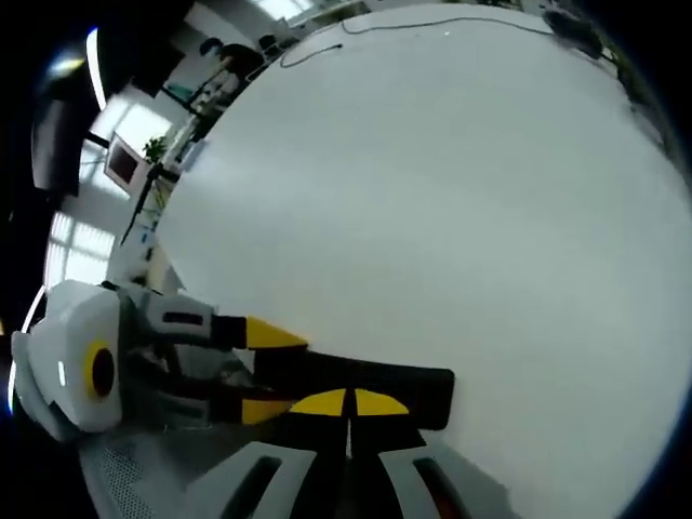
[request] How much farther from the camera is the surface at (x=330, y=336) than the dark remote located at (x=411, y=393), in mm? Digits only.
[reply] 48
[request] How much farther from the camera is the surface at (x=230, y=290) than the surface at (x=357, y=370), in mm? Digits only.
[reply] 97
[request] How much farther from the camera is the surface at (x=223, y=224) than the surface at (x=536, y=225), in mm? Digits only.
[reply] 171
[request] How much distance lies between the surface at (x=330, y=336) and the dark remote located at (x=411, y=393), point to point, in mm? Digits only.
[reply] 72
